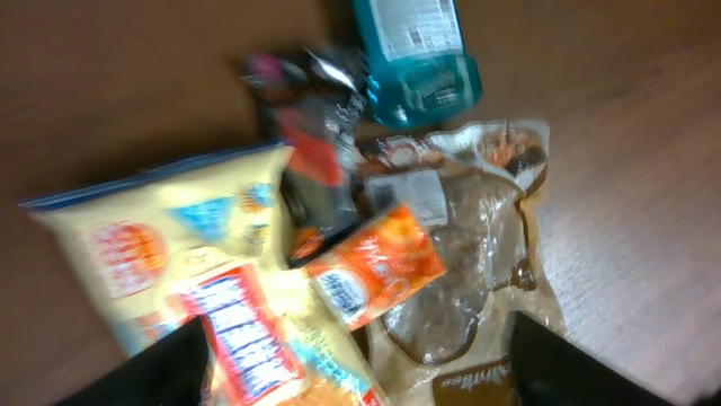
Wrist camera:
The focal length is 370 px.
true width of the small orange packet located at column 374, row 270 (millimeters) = 51
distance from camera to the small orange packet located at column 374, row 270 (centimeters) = 22.4
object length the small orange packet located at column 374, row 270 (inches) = 2.9
